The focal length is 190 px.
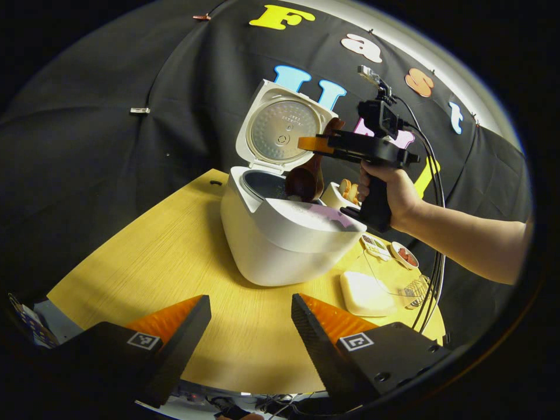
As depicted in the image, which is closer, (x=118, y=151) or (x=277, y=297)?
(x=277, y=297)

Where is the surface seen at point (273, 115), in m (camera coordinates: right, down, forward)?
(-0.005, -0.253, 0.392)

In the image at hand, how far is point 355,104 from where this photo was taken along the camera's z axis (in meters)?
0.668

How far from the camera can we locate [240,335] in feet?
0.724

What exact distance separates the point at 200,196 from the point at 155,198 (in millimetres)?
402

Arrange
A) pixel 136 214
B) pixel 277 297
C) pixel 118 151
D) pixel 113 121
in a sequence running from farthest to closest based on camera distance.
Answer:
pixel 136 214 → pixel 118 151 → pixel 113 121 → pixel 277 297

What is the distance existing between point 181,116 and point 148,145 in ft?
0.675

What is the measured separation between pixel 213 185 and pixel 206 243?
32.2 centimetres

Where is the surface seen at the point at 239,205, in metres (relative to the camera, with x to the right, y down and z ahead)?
(-0.073, -0.010, 0.330)

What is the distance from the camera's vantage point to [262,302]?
0.981 ft

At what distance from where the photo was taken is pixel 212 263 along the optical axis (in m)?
0.330

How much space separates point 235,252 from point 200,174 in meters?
0.575

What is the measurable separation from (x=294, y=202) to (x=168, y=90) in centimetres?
77.9

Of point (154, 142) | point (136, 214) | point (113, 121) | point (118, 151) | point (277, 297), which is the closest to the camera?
point (277, 297)

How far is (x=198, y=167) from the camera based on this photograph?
73.9 cm

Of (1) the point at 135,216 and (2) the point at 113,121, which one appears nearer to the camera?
(2) the point at 113,121

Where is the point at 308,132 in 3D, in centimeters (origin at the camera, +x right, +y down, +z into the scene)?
(8.3, -23.3, 45.9)

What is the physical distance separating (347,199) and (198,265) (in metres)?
0.503

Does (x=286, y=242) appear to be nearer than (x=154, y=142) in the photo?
Yes

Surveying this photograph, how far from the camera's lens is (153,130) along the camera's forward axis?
0.596 meters

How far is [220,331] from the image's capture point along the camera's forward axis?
0.214 m

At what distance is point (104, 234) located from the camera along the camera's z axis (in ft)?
1.833

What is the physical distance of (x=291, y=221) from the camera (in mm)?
237
